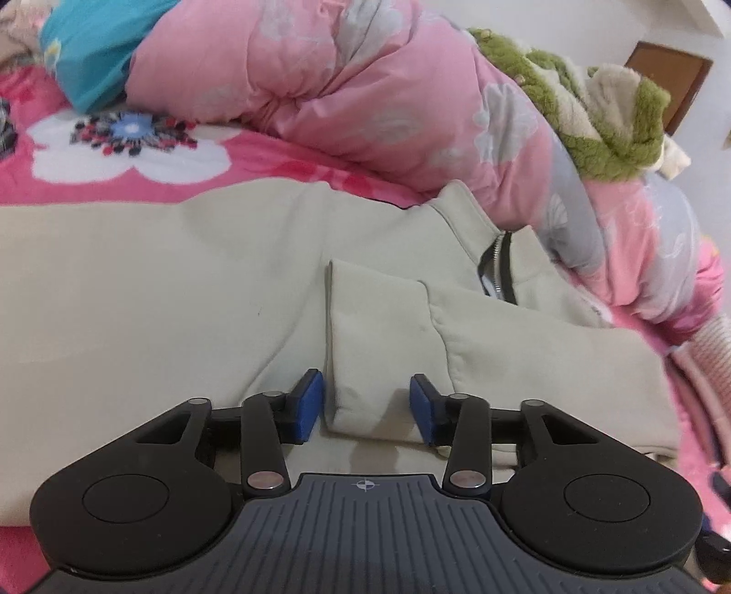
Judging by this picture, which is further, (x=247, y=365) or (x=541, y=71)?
(x=541, y=71)

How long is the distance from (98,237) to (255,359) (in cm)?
11.8

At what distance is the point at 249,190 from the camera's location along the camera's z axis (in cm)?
22.1

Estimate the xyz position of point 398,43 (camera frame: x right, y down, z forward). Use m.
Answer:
(0.032, -0.258, 0.270)

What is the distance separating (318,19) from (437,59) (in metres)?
0.128

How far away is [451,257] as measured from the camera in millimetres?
300

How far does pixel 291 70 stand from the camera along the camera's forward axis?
0.270 metres

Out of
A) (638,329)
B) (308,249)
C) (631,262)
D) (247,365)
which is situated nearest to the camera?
(247,365)

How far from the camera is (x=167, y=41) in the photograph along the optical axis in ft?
0.667

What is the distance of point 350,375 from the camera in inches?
5.97

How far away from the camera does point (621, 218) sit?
39.0 centimetres

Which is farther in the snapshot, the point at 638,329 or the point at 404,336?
the point at 638,329

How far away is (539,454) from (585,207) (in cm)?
44.4

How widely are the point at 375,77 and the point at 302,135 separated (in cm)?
9.7

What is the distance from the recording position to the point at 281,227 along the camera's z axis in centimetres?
21.0

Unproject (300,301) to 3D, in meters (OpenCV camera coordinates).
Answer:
(-0.034, 0.000, 0.177)

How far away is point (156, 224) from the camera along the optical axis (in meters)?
0.177

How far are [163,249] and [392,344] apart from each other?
0.452 feet

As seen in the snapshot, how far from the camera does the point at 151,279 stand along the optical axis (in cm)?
15.0

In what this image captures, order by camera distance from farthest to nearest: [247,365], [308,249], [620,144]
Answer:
[620,144] → [308,249] → [247,365]

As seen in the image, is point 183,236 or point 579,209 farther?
point 579,209

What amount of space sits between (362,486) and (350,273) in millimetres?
142

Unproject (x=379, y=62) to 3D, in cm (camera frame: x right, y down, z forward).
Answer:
(1.3, -23.4, 27.6)
